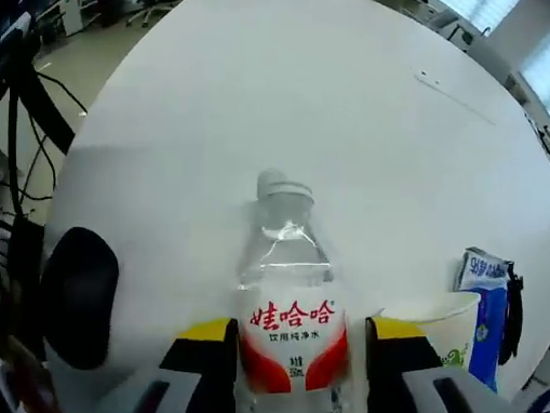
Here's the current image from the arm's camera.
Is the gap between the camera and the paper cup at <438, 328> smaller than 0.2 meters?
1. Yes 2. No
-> 1
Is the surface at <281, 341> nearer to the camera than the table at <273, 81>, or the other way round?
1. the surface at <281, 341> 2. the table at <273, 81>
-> 1
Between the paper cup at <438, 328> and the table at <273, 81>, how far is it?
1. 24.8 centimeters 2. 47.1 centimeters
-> 1
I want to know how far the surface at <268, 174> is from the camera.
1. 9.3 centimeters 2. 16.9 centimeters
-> 2
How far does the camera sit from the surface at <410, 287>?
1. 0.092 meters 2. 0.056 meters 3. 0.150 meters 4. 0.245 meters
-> 3
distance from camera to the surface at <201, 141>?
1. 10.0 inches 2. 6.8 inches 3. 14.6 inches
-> 2
